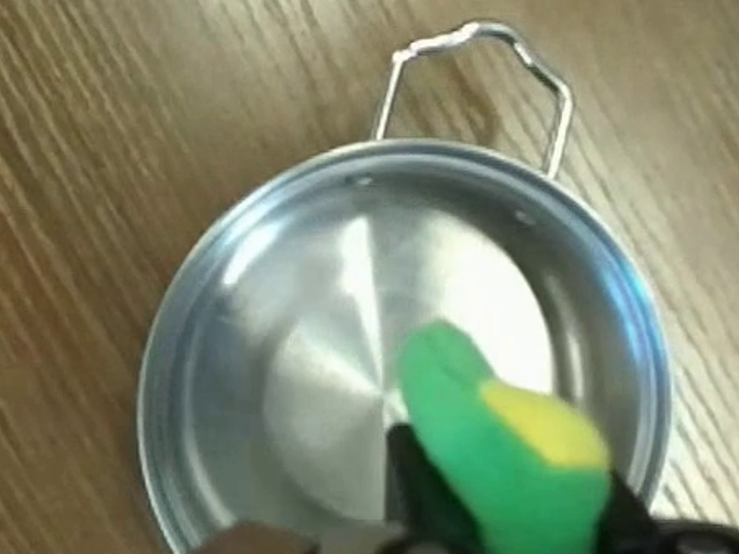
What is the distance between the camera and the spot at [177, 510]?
23.5 centimetres
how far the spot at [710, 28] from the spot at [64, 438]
16.3 centimetres
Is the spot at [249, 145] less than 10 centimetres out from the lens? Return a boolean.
False
